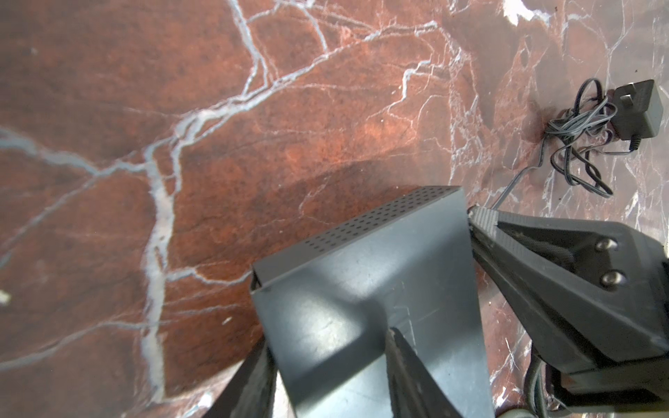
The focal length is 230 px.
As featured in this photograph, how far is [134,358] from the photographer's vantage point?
0.079 m

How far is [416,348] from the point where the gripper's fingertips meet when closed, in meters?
0.039

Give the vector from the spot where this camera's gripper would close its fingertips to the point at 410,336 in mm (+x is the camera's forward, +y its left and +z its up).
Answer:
(7, -34, -1)

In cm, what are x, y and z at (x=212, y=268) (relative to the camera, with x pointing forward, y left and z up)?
(8.8, 4.5, -2.1)

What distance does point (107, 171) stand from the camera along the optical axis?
7.3 centimetres

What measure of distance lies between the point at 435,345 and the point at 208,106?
0.436ft

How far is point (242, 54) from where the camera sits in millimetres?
87

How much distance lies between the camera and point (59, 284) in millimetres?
70

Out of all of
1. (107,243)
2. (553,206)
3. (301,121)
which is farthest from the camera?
(553,206)

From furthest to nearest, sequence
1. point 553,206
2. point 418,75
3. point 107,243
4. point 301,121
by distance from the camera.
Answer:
point 553,206 > point 418,75 > point 301,121 > point 107,243

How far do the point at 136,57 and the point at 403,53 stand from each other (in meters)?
0.113

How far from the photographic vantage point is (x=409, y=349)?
0.079m

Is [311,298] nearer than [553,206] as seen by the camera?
Yes

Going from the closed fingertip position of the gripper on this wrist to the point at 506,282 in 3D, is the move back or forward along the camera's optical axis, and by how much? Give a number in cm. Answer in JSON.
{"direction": "forward", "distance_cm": 2.9}

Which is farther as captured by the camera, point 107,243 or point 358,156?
point 358,156

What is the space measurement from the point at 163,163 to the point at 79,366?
0.065 meters

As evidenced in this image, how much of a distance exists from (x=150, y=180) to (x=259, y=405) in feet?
0.248

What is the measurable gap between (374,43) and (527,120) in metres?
0.144

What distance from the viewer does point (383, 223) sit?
0.094 meters

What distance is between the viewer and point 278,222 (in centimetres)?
9.8

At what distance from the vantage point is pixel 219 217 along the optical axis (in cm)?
8.8

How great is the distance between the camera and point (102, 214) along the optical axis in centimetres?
7.3

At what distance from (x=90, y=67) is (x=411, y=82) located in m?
0.128

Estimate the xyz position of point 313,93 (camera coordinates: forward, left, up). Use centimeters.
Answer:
(10.1, 0.8, 4.6)

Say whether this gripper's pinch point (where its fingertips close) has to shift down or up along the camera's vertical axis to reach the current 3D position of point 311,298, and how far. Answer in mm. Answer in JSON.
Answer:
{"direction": "up", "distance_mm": 22}

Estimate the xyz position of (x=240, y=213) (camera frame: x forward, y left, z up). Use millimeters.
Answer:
(91, 36, -2)
